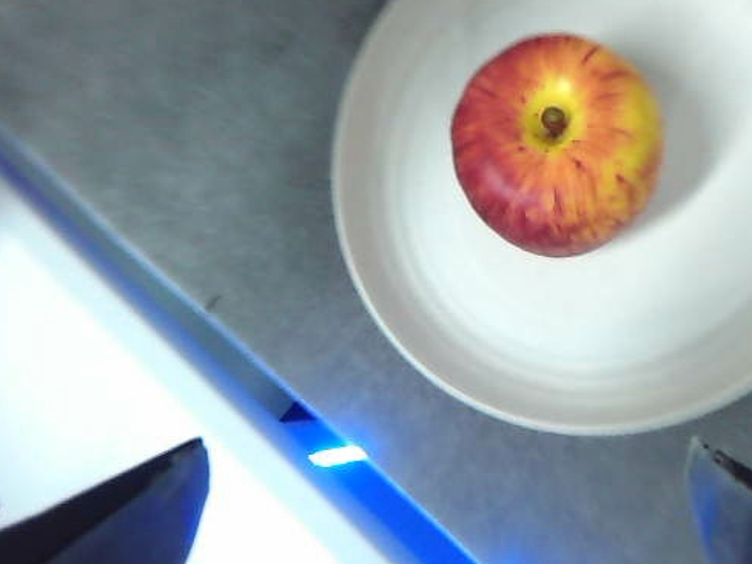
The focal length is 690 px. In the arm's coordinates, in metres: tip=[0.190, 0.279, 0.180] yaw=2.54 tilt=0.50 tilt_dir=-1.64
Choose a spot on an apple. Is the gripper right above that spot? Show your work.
Apple: at (555, 124)
Spot straight below the gripper: (565, 422)
Error right in the picture ≈ 0.001 m
Error up in the picture ≈ 0.097 m
Picture right, in the arm's axes = (cos(yaw), sin(yaw)) = (cos(2.54), sin(2.54)) = (-0.824, 0.566)
Picture up, in the arm's axes = (-sin(yaw), cos(yaw)) = (-0.566, -0.824)
Move = error right × picture right + error up × picture up = 0.001 × (-0.824, 0.566) + 0.097 × (-0.566, -0.824) = (-0.056, -0.079) m
New position = tip + move = (0.190, 0.279) + (-0.056, -0.079) = (0.134, 0.200) m
Length of the move = √((-0.056)² + (-0.079)²) = 0.097 m
Lined up (within 0.02 m)? 0.097 ≥ 0.02, so no
